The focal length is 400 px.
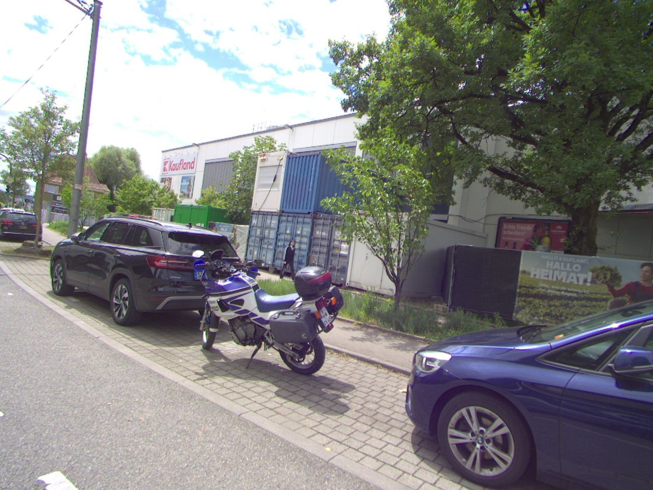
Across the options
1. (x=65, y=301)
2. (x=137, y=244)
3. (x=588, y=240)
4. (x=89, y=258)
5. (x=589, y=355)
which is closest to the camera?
(x=589, y=355)

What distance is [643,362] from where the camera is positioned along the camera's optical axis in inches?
93.9

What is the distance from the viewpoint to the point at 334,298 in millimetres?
4810

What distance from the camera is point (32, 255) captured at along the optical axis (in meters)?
13.9

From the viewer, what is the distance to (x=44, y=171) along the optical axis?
15428 mm

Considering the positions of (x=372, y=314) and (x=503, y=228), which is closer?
(x=372, y=314)

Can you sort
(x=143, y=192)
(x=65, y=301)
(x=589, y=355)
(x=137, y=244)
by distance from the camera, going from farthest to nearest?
(x=143, y=192), (x=65, y=301), (x=137, y=244), (x=589, y=355)

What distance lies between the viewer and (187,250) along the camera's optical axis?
20.4ft

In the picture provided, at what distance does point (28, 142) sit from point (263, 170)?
954 cm

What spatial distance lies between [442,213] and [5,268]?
19819 mm

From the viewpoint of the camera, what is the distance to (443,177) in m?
11.2

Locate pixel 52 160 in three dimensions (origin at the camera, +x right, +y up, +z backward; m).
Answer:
(-10.62, 3.15, -15.73)

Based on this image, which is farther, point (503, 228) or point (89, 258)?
point (503, 228)

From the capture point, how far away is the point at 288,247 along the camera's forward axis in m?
16.3

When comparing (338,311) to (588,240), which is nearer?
(338,311)

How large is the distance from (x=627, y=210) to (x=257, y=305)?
2008 cm

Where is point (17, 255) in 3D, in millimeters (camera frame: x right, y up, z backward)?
(-10436, -358, -13628)

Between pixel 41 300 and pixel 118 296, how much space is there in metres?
2.30

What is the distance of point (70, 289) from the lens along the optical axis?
787 cm

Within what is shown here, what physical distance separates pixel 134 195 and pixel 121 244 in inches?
1572

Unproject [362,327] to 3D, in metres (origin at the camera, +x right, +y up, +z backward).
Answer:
(0.71, -1.57, -7.91)

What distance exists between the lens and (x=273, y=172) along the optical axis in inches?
776

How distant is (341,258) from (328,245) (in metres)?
0.93
